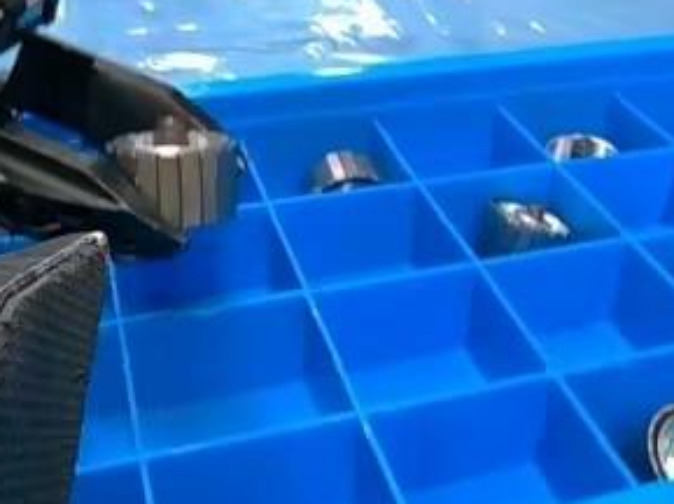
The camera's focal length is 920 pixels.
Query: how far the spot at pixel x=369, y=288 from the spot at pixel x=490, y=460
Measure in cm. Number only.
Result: 6.0
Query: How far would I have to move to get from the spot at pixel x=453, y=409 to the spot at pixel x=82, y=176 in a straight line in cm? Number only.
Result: 11.1
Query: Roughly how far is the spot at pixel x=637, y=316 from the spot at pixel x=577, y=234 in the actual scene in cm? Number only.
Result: 4.0
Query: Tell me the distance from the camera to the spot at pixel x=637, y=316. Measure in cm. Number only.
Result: 29.6
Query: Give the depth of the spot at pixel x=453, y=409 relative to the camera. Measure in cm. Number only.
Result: 24.2
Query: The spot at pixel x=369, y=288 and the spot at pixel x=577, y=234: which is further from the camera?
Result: spot at pixel x=577, y=234
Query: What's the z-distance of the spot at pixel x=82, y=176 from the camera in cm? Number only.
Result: 22.2
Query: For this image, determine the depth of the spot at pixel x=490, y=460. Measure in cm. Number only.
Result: 25.4
